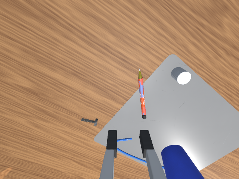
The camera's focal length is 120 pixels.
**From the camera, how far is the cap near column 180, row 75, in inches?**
Around 7.2 in.

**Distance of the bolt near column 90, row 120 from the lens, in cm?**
Looks like 23.7 cm.

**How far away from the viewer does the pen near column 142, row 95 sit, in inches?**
8.5 in from the camera.

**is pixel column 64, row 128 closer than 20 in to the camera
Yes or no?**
yes

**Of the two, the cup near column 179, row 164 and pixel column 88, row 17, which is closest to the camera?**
It's pixel column 88, row 17.

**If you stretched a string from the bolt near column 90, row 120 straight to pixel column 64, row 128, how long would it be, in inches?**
Close to 2.5 in.

